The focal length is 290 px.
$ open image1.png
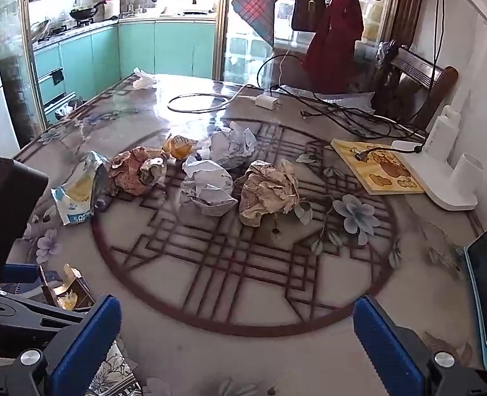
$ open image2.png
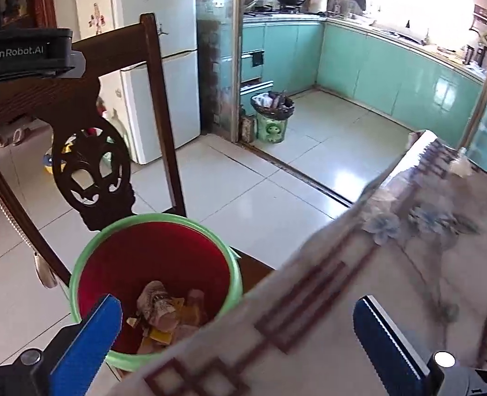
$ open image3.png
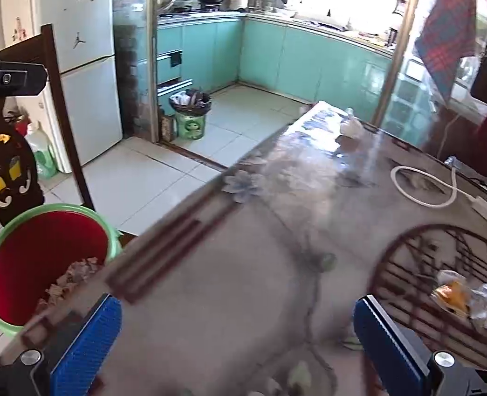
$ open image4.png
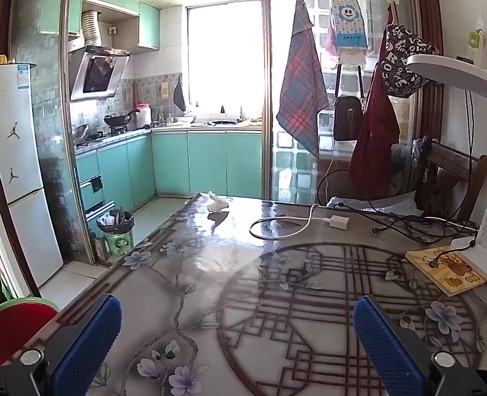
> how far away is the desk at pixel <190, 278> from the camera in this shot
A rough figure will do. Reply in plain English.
From the lens, the desk at pixel <190, 278> is about 19 inches away.
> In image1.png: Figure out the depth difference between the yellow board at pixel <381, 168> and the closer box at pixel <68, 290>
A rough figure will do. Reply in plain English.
Taking the box at pixel <68, 290> as the reference, the yellow board at pixel <381, 168> is farther away by 9 inches.
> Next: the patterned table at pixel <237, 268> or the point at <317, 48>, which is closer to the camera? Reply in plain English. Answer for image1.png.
Comparing the patterned table at pixel <237, 268> and the point at <317, 48>, the smaller distance from the camera belongs to the patterned table at pixel <237, 268>.
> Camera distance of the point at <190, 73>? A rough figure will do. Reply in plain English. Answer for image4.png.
Looking through the camera, the point at <190, 73> is about 124 inches away.
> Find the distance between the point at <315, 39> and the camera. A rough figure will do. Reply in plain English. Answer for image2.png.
The point at <315, 39> is at a depth of 90 inches.
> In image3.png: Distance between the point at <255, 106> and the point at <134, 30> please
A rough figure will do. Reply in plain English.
The distance separating the point at <255, 106> and the point at <134, 30> is roughly 49 inches.
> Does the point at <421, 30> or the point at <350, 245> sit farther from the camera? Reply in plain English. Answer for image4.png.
Out of the point at <421, 30> and the point at <350, 245>, the one further from the camera is the point at <421, 30>.
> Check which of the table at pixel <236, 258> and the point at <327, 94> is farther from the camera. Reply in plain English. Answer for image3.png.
Of the two, the table at pixel <236, 258> and the point at <327, 94>, the farther is the point at <327, 94>.
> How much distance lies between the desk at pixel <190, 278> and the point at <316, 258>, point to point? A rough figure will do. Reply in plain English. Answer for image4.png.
The distance from the desk at pixel <190, 278> to the point at <316, 258> is 10 inches.
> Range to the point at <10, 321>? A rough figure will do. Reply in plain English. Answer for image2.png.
Along the camera's viewing axis, the point at <10, 321> is 34 inches out.
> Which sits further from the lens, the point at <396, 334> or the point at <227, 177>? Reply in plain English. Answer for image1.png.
Out of the point at <227, 177> and the point at <396, 334>, the one further from the camera is the point at <227, 177>.
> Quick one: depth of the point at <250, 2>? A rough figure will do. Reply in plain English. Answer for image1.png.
The camera sees the point at <250, 2> at a depth of 36 inches.
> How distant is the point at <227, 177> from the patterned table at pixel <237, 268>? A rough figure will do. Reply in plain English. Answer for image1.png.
The actual distance between the patterned table at pixel <237, 268> and the point at <227, 177> is close to 4 inches.
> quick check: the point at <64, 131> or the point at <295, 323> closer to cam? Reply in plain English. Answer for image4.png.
Between the point at <64, 131> and the point at <295, 323>, the one closer to the camera is the point at <295, 323>.
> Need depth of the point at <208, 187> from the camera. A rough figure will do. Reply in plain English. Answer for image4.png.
Relative to the camera, the point at <208, 187> sits at a depth of 117 inches.
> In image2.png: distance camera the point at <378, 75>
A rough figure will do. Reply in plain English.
The distance between the lens and the point at <378, 75> is 87 inches.
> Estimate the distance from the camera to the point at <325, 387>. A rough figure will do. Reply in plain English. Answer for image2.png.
Along the camera's viewing axis, the point at <325, 387> is 8 inches out.
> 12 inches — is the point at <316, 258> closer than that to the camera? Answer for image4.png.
no
